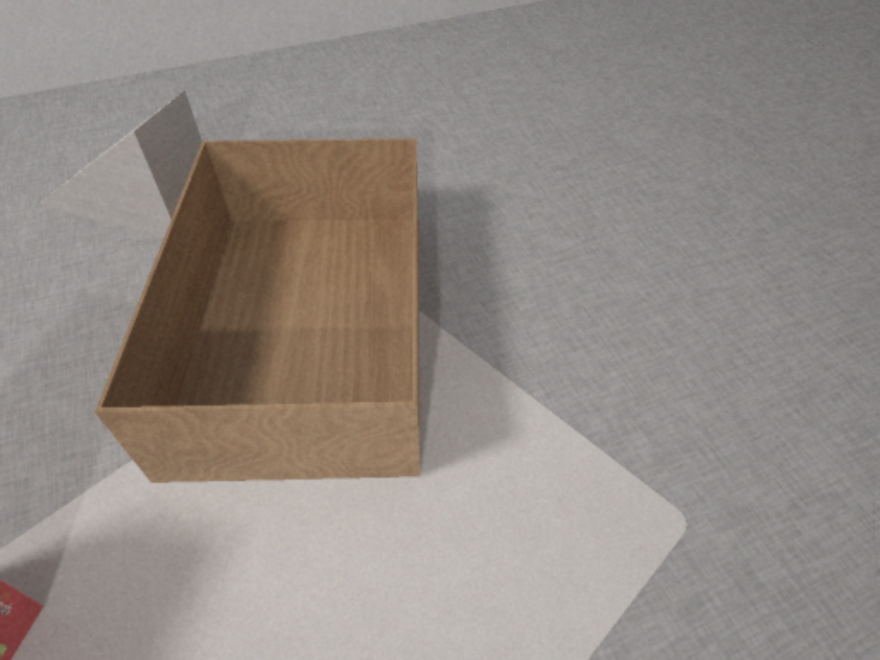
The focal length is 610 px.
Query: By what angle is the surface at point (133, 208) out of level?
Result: roughly 90 degrees
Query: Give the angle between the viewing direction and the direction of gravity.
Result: roughly 40 degrees
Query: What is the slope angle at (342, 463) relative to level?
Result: roughly 90 degrees
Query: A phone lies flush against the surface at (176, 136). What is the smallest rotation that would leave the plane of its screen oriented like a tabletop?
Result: roughly 90 degrees
